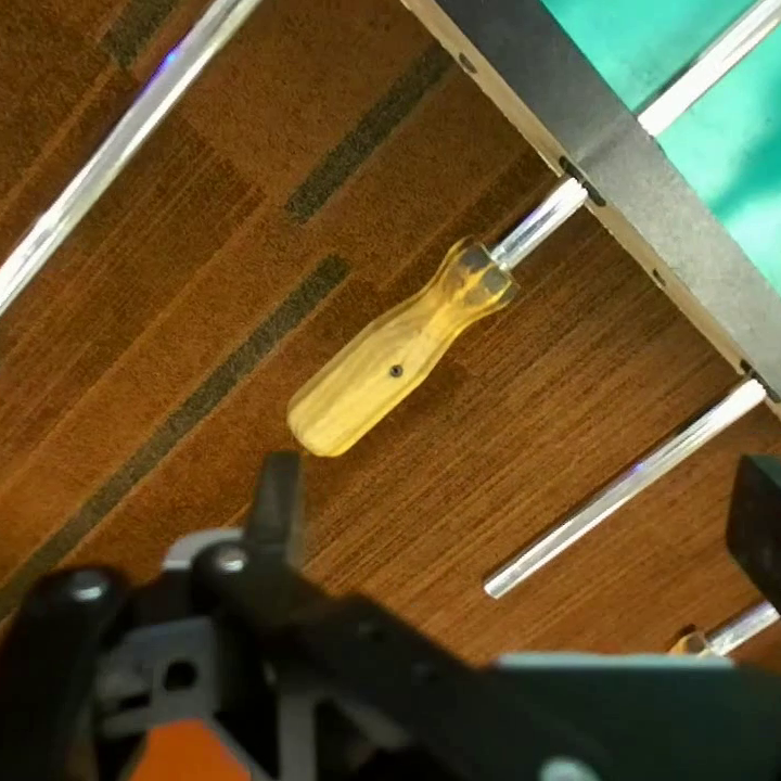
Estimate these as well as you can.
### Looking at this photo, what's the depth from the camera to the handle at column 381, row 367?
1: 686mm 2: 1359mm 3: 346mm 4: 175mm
3

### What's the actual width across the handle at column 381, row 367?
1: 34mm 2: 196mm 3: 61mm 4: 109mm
1

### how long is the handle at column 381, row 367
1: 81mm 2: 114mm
2

